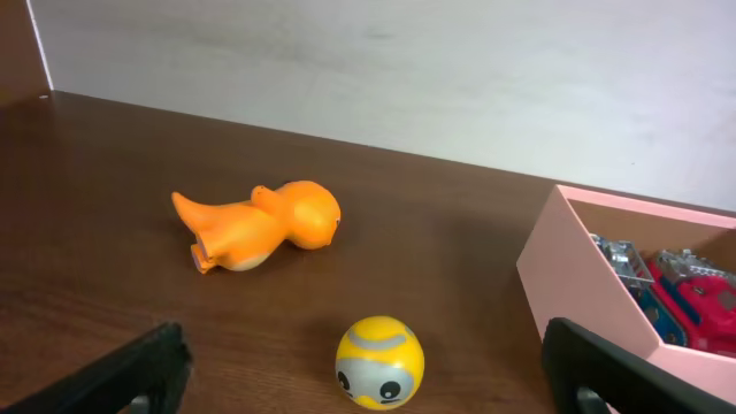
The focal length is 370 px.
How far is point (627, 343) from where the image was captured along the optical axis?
0.22 meters

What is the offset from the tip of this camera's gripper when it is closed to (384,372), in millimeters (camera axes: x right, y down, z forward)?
(10, 63, 124)

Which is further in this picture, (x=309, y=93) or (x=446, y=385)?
(x=309, y=93)

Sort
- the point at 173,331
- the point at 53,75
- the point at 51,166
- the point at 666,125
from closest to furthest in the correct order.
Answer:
the point at 173,331 → the point at 51,166 → the point at 666,125 → the point at 53,75

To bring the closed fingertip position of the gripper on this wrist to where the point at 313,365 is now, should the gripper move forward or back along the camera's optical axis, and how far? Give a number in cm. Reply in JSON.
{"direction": "forward", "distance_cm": 17.4}

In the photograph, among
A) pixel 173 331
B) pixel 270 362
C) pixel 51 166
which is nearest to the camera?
pixel 173 331

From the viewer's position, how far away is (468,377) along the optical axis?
281 millimetres

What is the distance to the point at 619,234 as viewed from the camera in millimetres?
368

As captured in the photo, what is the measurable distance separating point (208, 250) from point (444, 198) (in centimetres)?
32.4

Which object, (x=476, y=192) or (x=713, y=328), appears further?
(x=476, y=192)

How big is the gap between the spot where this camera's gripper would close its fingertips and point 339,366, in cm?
15.5

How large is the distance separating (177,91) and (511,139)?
551 mm

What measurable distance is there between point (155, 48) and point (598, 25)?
25.68 inches

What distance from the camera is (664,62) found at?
1.717 ft

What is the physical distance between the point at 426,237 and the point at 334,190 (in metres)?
0.14

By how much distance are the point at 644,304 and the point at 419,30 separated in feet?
1.42

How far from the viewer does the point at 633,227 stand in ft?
1.19

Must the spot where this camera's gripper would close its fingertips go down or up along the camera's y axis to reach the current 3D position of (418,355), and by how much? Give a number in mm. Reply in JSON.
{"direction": "down", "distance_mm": 60}

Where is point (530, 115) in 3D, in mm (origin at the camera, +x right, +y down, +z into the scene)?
(252, -144, 579)

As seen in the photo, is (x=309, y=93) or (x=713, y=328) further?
(x=309, y=93)

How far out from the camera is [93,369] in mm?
68

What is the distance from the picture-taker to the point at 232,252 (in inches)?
11.89

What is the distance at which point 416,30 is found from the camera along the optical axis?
53.2 centimetres

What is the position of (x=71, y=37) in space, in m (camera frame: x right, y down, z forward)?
(-0.467, -0.268, 0.580)

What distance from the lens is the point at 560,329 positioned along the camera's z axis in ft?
0.29

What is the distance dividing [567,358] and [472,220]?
0.40 metres

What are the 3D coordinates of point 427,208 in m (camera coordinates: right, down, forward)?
(0.075, 0.001, 0.483)
